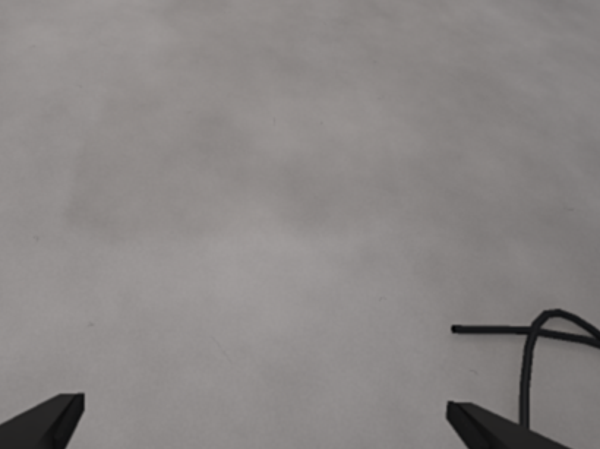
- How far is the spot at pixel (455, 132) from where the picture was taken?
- 0.245 meters
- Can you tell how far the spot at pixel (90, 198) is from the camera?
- 0.176 meters
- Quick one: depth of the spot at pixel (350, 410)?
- 0.157 meters
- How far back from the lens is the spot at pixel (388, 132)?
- 0.234 meters
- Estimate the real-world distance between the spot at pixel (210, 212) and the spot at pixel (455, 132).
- 0.133 meters
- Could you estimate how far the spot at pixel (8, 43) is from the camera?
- 0.212 meters
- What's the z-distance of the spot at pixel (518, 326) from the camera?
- 0.186 meters
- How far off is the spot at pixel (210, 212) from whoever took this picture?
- 0.185 meters
